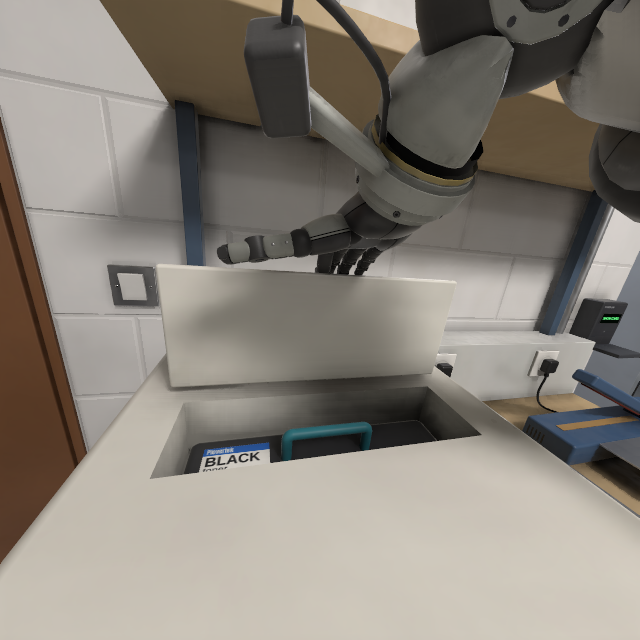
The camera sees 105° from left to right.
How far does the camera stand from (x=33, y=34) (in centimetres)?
38.3

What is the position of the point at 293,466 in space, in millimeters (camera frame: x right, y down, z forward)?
(-19, 107, 179)

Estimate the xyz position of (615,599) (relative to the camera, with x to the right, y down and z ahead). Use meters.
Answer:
(0.148, 0.140, 0.123)

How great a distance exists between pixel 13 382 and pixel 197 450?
60.4 cm

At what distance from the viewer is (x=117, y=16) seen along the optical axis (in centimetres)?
25.4

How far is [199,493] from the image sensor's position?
15.5 cm

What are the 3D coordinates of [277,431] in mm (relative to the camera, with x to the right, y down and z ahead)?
(-47, 123, 270)

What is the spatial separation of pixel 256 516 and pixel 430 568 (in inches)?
3.84

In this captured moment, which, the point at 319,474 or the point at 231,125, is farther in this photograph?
the point at 231,125

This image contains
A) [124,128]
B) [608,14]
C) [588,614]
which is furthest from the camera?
[124,128]

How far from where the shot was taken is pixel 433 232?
64.3cm

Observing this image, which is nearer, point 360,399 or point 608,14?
point 608,14

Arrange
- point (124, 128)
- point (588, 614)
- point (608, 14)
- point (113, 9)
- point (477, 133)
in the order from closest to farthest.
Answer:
point (608, 14) → point (477, 133) → point (588, 614) → point (113, 9) → point (124, 128)

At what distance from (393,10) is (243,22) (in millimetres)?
437

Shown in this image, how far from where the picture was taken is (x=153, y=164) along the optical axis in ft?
1.53

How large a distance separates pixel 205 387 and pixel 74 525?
134mm

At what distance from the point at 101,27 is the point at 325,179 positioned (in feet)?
1.40

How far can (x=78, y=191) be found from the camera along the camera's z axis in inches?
17.87

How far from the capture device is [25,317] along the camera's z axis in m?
0.49

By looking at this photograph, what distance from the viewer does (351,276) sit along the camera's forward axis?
0.24 m

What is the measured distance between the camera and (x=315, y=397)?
0.27 metres

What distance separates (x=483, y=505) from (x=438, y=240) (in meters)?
0.63

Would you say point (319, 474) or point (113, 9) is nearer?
point (319, 474)
